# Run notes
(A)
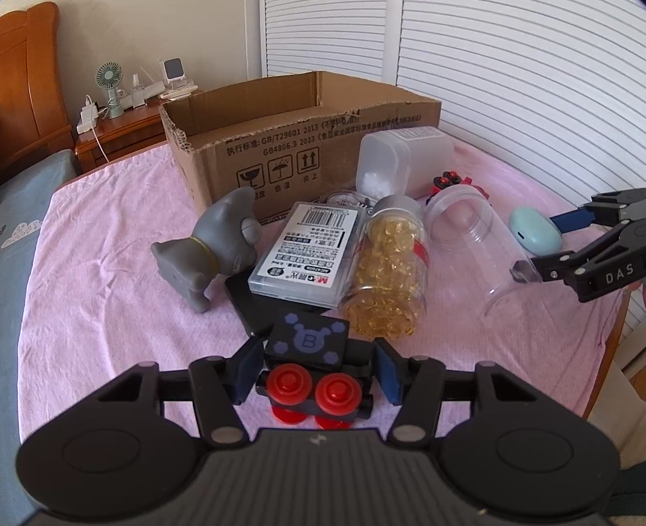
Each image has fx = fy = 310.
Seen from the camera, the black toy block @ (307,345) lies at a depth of 13 centimeters.
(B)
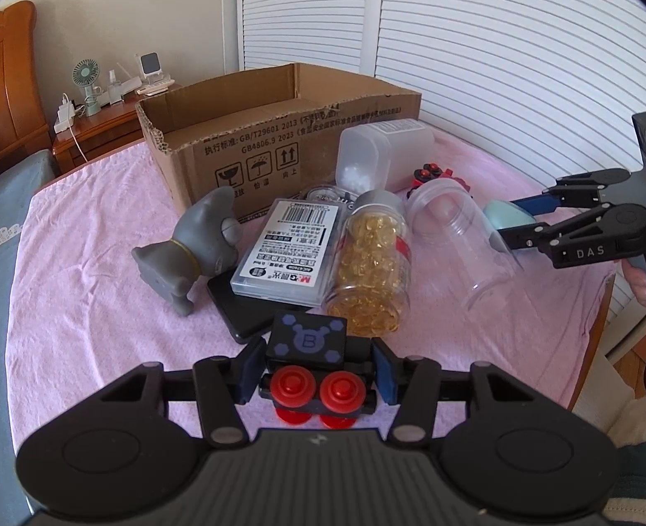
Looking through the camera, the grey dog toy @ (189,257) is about 17 centimeters away.
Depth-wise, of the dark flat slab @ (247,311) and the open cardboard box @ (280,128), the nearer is the dark flat slab.
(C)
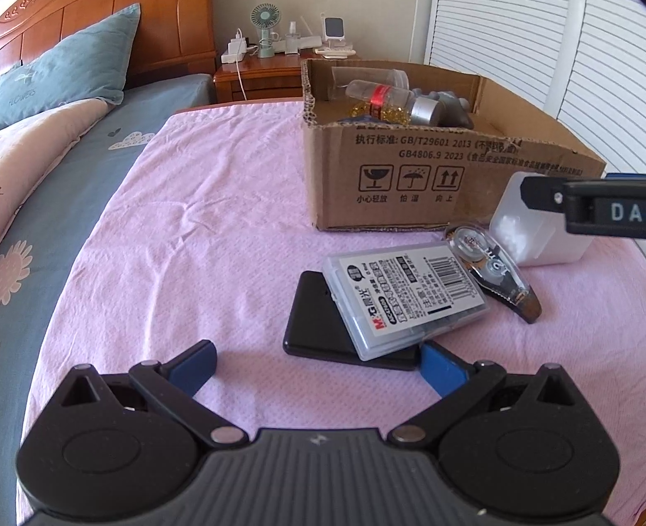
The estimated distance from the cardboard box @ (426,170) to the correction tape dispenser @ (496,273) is 8 centimeters.
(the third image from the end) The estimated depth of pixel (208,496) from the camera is 4 centimeters.
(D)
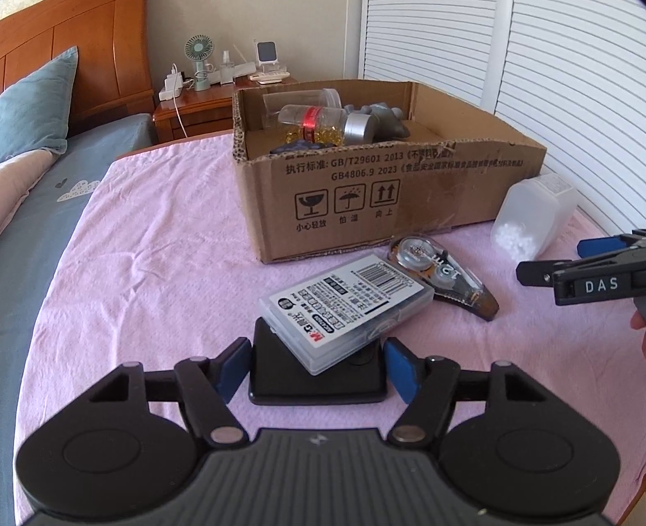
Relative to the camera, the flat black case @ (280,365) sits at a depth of 14 centimeters.
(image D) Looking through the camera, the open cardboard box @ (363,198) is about 19 centimeters away.
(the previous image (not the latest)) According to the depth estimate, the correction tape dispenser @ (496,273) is 18 centimeters from the camera.
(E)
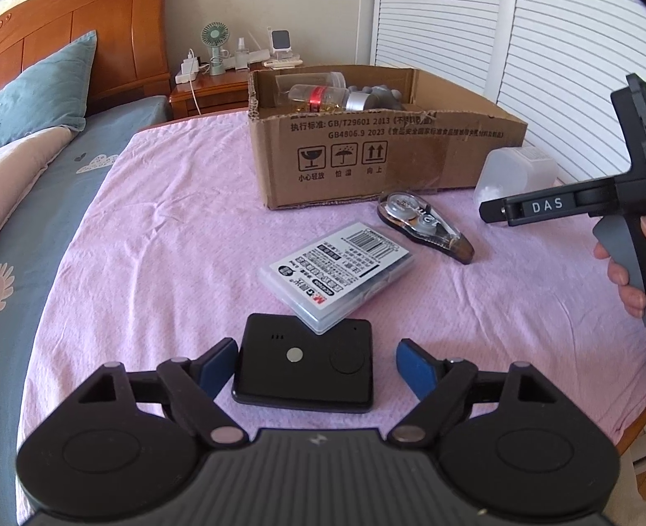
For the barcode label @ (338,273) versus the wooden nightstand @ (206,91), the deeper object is the wooden nightstand.
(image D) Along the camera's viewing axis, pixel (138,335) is 16 centimeters out.
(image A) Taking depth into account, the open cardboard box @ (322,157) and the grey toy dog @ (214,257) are 12 centimeters apart.
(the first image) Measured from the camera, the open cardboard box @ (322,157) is 24 centimeters away.
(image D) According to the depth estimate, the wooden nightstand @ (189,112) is 75 centimeters from the camera.
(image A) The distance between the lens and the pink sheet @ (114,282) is 20 centimeters.
